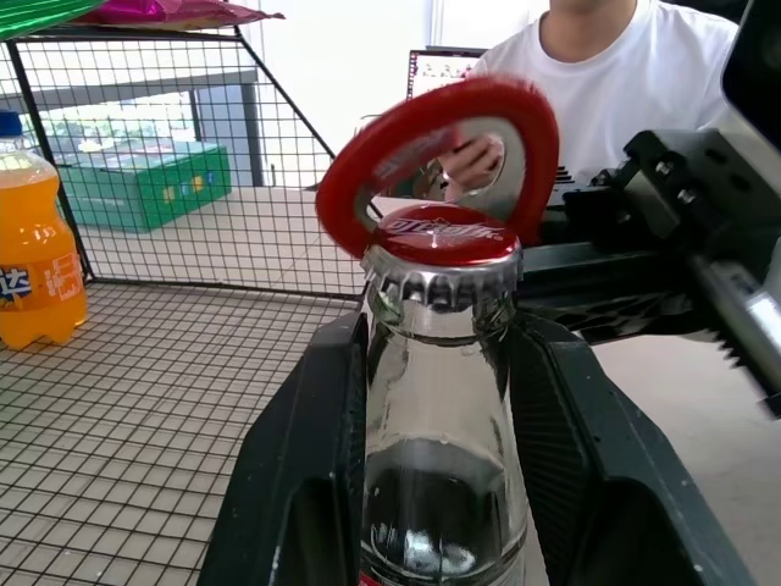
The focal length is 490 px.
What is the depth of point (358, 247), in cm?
8.3
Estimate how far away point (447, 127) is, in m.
0.070
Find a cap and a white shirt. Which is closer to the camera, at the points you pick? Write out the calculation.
Cap: pixel (437, 255), depth ≈ 7.3 cm
White shirt: pixel (654, 79), depth ≈ 60.4 cm
Compare the depths: 7.3 < 60.4
Answer: cap
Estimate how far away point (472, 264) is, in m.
0.072
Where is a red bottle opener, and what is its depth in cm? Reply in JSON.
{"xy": [416, 131], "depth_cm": 6.8}
